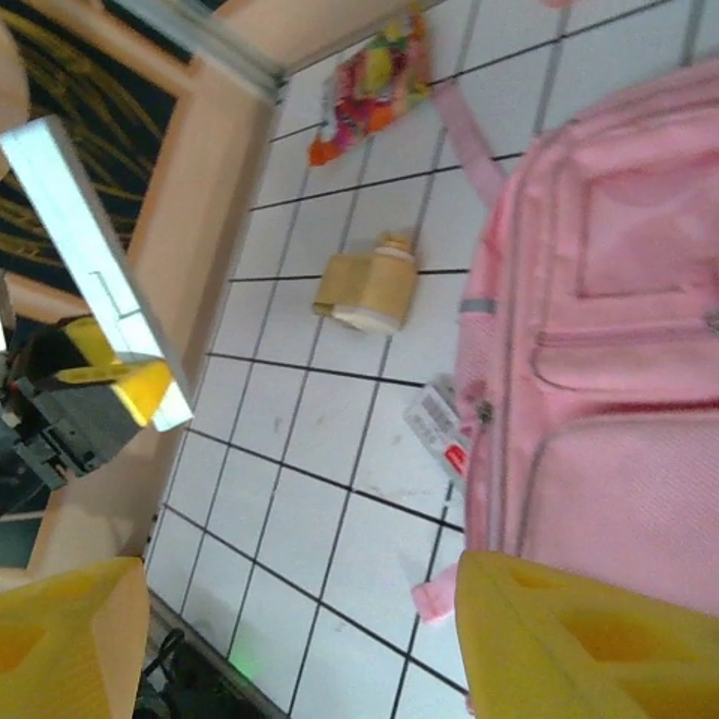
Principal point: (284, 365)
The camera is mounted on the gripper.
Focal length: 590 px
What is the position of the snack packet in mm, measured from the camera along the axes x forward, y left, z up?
(604, -93, 290)
